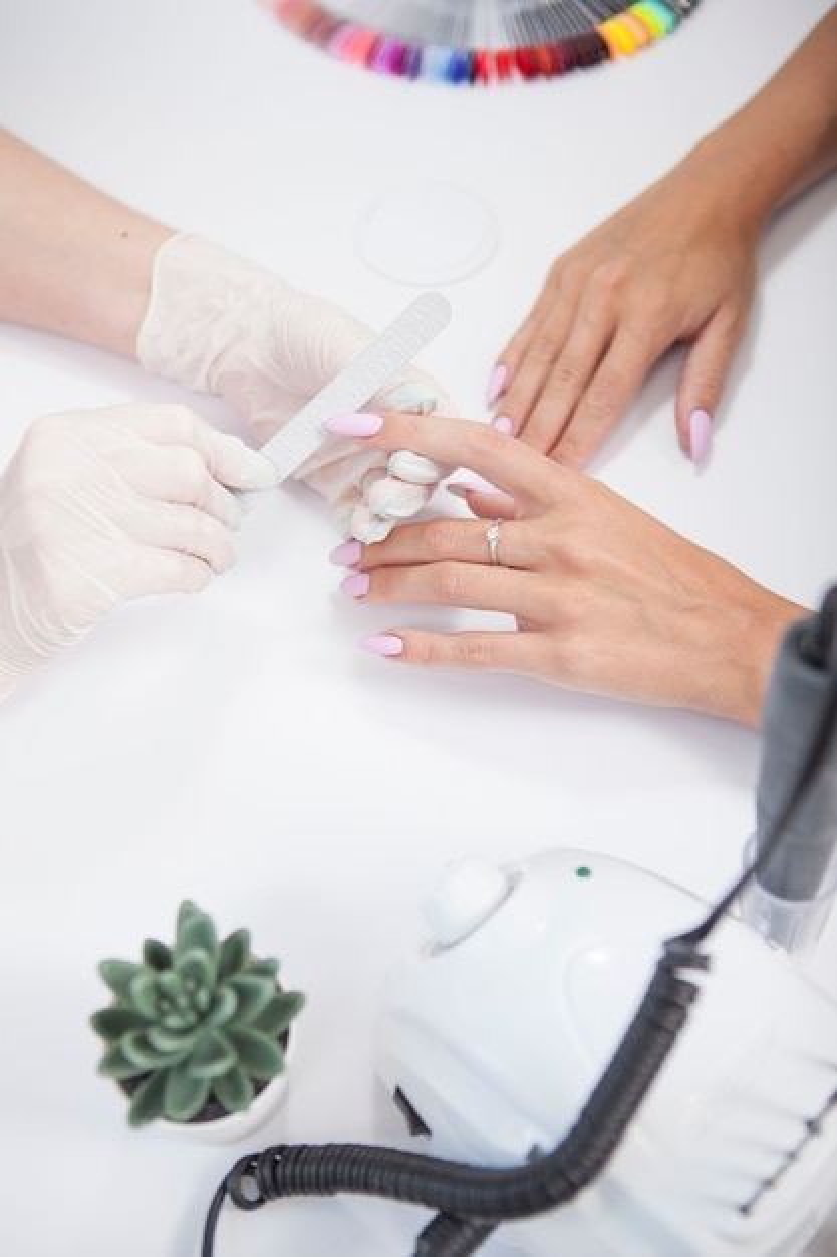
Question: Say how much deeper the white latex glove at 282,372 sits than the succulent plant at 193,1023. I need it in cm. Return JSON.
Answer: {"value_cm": 20.2}

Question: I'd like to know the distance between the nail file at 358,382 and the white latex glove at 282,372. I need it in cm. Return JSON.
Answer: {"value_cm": 6.4}

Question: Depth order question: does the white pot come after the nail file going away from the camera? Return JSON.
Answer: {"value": false}

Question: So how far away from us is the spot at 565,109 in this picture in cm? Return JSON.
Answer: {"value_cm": 91.0}

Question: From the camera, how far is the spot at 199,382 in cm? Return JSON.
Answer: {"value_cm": 80.5}

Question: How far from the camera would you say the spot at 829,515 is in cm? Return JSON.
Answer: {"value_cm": 76.3}

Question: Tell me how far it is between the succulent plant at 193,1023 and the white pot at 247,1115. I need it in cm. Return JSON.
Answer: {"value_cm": 6.1}

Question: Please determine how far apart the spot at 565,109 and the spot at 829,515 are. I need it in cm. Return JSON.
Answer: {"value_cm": 27.7}

